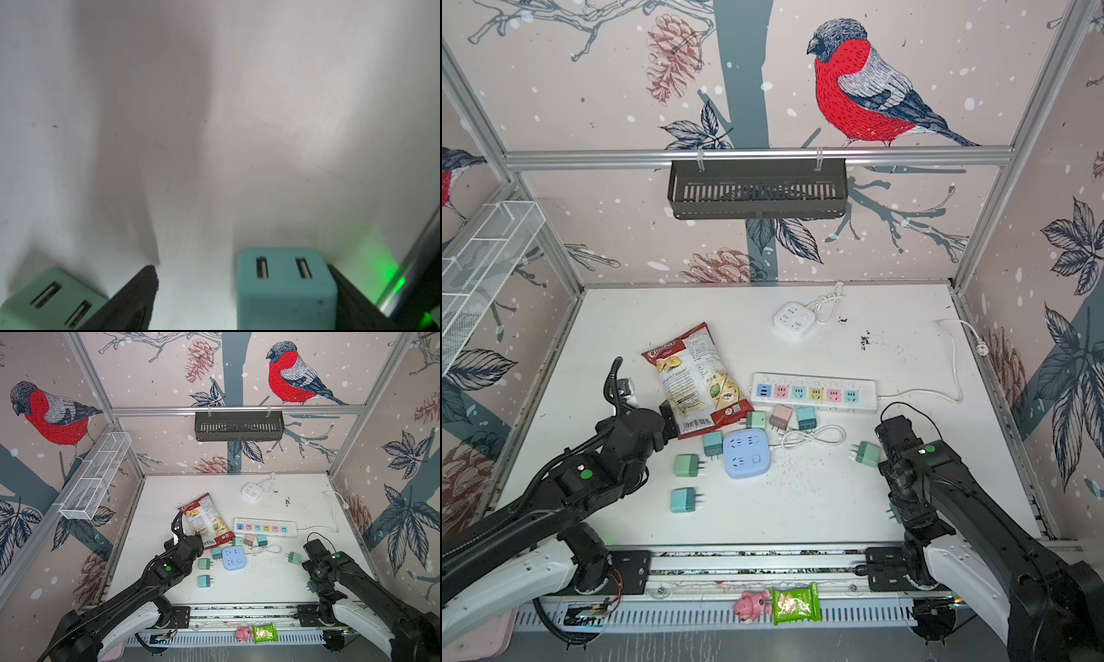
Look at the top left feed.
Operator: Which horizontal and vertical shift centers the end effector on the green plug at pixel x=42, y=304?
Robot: Left by 9.6 cm / down by 1.2 cm
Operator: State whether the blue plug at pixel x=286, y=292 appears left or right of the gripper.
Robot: Right
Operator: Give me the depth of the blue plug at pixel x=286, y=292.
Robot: 7.4 cm
